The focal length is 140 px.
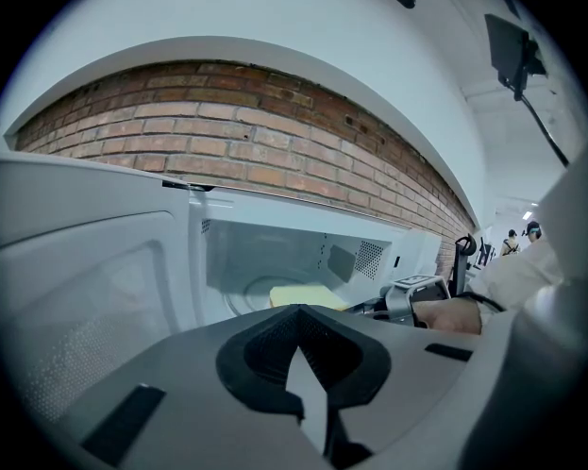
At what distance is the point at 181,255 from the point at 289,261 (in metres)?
0.343

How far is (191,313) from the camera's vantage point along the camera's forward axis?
0.420 ft

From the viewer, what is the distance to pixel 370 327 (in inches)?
2.65

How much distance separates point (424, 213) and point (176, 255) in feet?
3.664

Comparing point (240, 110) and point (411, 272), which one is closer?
point (411, 272)

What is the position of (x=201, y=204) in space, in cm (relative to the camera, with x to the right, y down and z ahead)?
(-9.0, -3.0, 12.3)

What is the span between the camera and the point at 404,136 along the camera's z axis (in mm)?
474

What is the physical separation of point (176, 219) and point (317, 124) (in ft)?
1.696

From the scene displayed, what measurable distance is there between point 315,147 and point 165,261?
49.6 centimetres

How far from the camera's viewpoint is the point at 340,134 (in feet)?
1.456

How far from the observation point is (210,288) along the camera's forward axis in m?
0.255

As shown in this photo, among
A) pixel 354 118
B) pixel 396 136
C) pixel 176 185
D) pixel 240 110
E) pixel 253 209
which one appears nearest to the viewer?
pixel 176 185

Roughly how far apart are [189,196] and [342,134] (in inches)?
21.61

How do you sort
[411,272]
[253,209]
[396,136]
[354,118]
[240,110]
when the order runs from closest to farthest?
[253,209] → [411,272] → [240,110] → [354,118] → [396,136]

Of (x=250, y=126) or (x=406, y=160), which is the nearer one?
(x=250, y=126)

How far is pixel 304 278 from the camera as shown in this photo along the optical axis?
426 millimetres

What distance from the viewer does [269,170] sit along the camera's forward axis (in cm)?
40.8

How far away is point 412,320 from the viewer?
12.0cm

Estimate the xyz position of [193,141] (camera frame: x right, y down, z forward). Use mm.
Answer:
(-294, -272, 320)

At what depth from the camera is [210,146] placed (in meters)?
0.340

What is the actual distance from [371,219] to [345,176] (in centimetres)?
36.5

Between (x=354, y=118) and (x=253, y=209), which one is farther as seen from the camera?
(x=354, y=118)

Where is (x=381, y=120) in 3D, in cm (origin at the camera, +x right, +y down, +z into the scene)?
(36.2, -47.8, 43.9)
